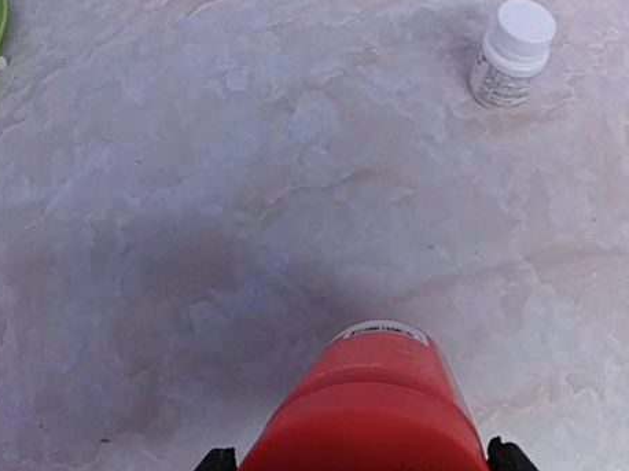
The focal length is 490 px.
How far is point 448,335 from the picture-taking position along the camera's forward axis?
212 millimetres

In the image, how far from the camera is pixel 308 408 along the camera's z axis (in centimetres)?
8.3

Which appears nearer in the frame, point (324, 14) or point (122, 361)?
point (122, 361)

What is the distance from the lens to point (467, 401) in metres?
0.203

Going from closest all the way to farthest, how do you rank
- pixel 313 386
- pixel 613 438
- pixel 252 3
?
pixel 313 386, pixel 613 438, pixel 252 3

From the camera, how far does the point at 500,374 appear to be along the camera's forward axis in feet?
0.672

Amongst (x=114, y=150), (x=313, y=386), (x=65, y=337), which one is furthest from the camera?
(x=114, y=150)

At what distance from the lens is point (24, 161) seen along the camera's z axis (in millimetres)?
258

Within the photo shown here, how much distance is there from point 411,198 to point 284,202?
0.202ft

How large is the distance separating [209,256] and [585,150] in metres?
0.206

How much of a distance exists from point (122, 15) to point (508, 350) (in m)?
0.306

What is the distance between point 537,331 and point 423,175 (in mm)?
95

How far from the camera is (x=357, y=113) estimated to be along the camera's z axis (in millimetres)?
249

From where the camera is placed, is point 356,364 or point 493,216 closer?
point 356,364

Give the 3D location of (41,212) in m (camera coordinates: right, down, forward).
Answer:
(-0.156, -0.013, 0.247)

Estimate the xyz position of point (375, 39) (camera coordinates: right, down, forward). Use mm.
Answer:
(34, -113, 262)

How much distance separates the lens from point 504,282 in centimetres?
21.7

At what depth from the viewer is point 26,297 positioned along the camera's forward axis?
234 millimetres

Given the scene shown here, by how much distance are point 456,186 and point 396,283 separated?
2.29 inches

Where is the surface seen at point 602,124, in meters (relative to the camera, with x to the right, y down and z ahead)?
(0.163, -0.064, 0.237)

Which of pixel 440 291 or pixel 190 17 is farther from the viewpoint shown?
pixel 190 17

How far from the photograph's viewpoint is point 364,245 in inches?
8.97

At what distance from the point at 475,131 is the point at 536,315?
0.328 ft
